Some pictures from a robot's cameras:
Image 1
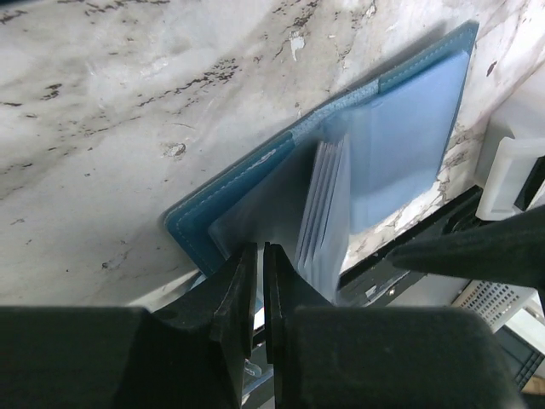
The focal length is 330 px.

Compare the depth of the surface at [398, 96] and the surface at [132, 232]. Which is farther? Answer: The surface at [398, 96]
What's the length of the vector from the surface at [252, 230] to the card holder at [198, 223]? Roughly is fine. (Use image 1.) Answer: About 1 inch
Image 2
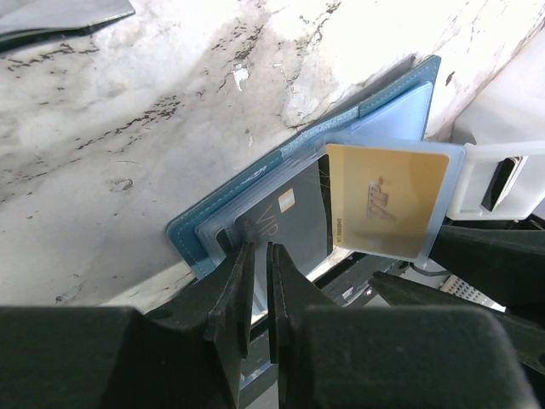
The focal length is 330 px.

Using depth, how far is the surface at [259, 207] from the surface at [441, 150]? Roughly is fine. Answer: About 3 inches
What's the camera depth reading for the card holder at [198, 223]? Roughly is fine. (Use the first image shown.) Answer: About 5 inches
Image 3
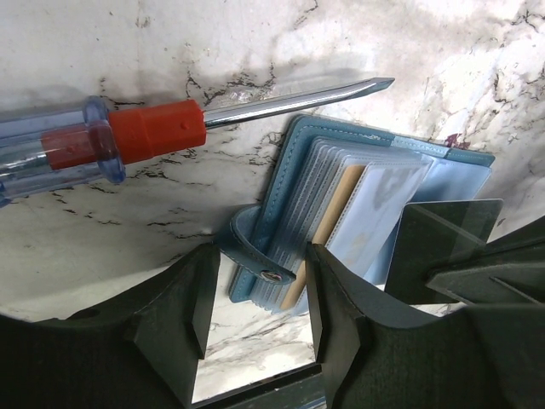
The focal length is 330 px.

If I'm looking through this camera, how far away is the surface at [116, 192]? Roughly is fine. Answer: About 5 inches
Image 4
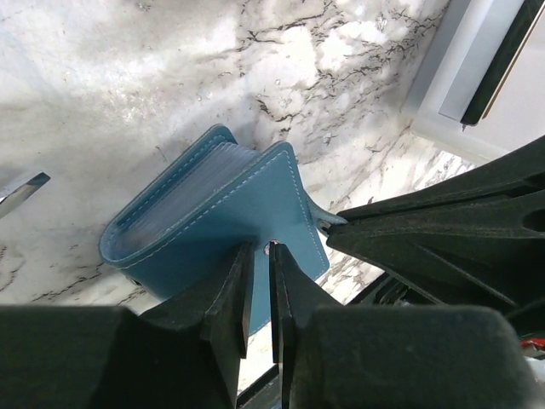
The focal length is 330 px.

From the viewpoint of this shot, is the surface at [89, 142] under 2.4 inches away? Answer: No
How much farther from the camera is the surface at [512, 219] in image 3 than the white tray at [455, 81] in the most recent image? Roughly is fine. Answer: 4 inches
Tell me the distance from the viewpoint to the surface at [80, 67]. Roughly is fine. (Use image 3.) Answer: About 4 inches
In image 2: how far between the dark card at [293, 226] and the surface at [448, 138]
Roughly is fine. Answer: About 8 inches
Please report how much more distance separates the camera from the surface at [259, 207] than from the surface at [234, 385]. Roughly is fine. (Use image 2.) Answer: About 2 inches
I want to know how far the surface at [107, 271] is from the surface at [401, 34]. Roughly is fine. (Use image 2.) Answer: About 6 inches
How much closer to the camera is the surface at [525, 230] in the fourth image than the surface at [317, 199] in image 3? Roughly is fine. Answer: 1 inch
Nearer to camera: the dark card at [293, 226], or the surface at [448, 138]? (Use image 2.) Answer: The dark card at [293, 226]
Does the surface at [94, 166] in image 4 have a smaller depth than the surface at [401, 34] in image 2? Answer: Yes
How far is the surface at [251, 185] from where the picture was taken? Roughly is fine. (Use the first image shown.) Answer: About 5 inches
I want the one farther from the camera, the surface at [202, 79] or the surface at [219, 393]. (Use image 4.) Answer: The surface at [202, 79]
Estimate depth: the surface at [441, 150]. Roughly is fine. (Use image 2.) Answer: About 6 inches
